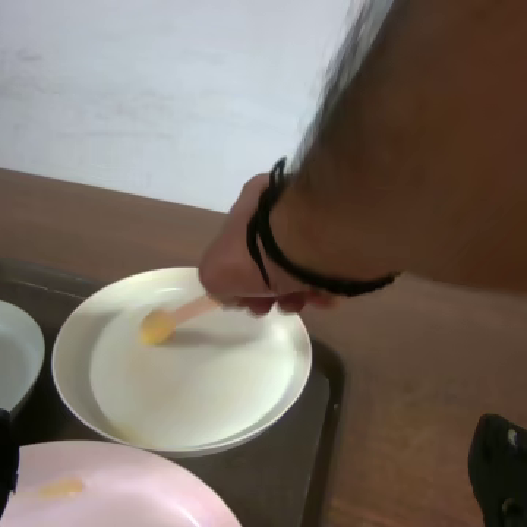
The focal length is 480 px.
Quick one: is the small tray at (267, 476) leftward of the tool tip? No.
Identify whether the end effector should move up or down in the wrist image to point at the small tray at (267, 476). down
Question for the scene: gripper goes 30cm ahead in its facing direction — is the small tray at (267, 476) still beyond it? No.
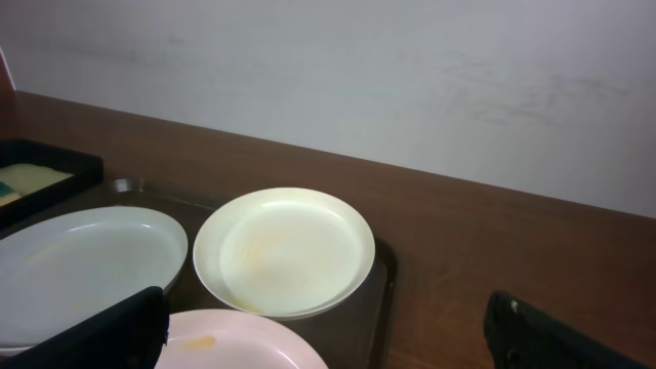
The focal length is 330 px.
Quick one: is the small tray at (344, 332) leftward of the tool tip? No.
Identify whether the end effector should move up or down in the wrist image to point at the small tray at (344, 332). down
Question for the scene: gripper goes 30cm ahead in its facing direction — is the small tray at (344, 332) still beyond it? No.
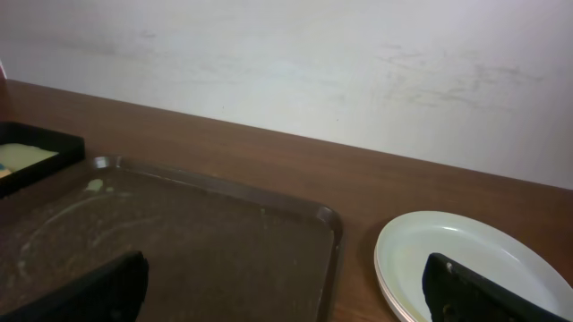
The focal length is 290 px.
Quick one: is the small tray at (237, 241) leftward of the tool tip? Yes.
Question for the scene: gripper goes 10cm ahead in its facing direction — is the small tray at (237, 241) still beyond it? Yes.
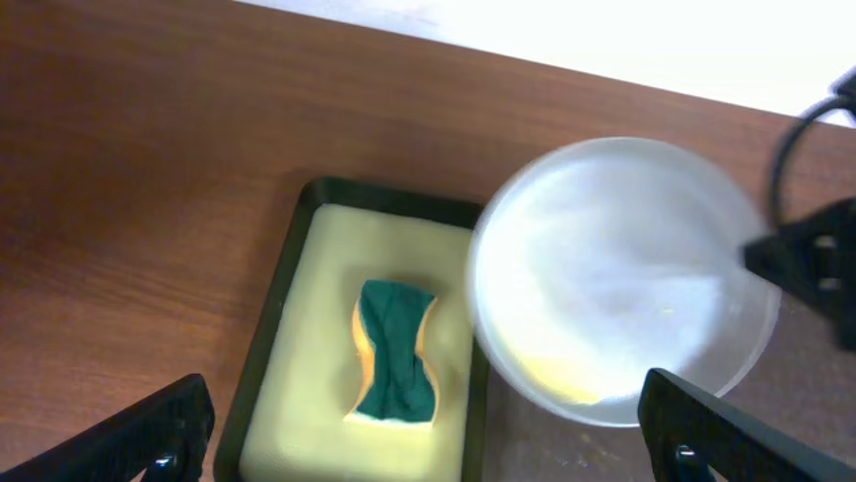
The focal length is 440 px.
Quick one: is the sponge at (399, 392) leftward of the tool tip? Yes.
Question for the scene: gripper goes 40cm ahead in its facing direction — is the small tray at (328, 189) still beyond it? No.
